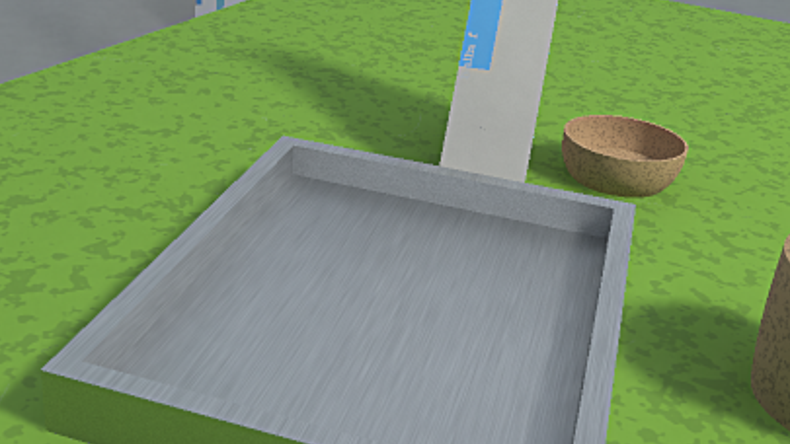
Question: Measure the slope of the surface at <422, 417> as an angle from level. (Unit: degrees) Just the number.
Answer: 0

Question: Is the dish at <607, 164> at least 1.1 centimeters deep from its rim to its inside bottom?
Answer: yes

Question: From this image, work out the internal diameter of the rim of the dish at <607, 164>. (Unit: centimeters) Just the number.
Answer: 5.9

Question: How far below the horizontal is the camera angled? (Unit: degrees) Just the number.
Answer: 27

